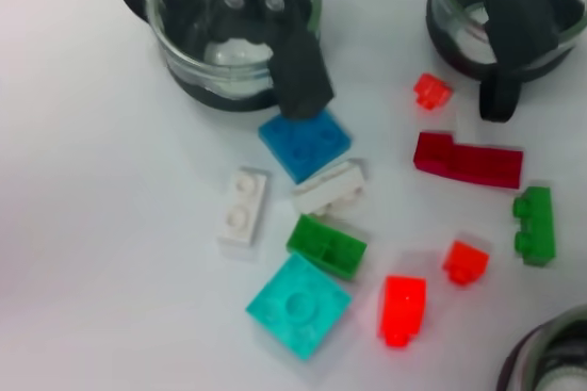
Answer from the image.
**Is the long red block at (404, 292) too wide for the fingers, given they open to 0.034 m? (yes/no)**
No

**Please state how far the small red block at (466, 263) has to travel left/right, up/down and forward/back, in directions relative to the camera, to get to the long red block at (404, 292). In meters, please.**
left: 0.028, down: 0.007, back: 0.022

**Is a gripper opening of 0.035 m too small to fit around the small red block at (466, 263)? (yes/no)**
No

